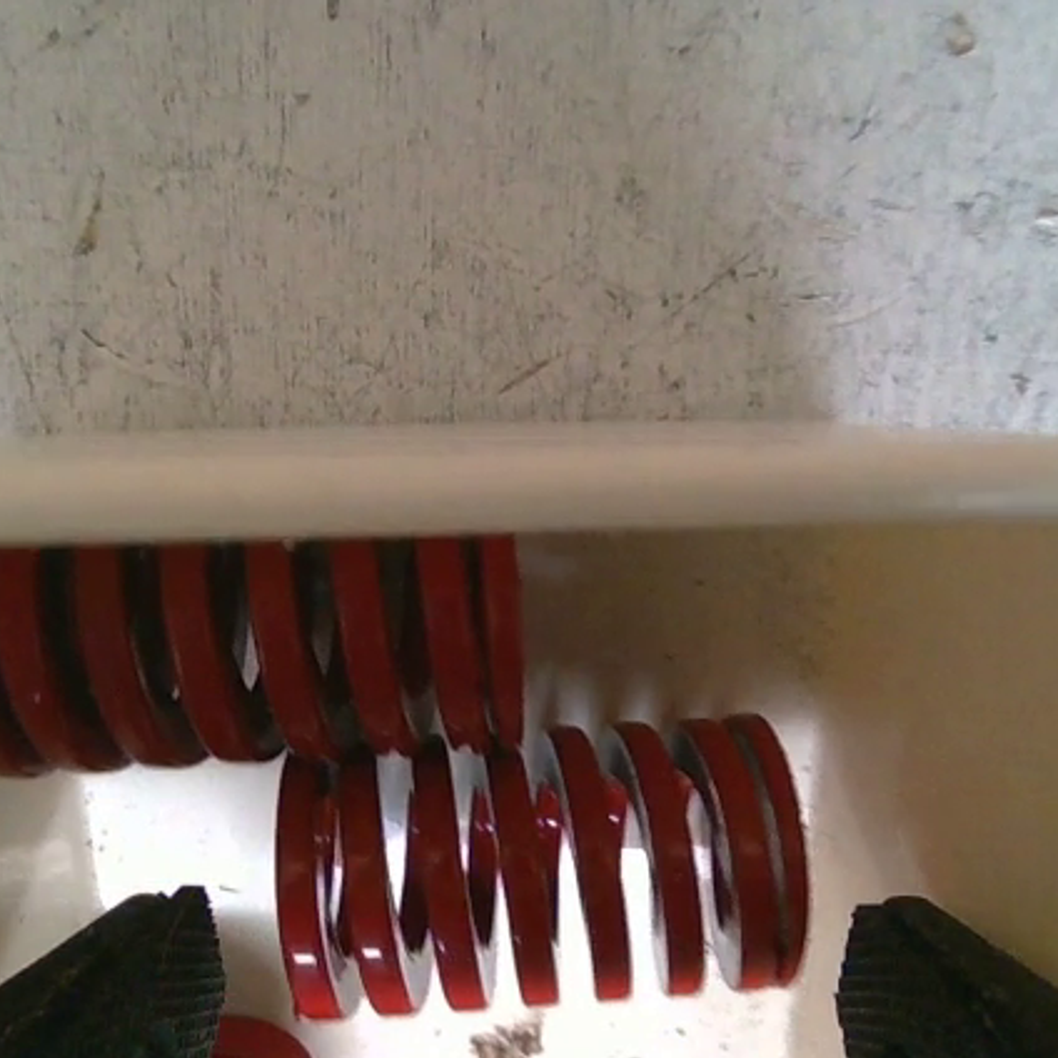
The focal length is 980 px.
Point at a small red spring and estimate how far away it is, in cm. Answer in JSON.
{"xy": [360, 941], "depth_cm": 9.5}
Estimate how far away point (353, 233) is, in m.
0.10
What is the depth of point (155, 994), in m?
0.08
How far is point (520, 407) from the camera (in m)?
0.11
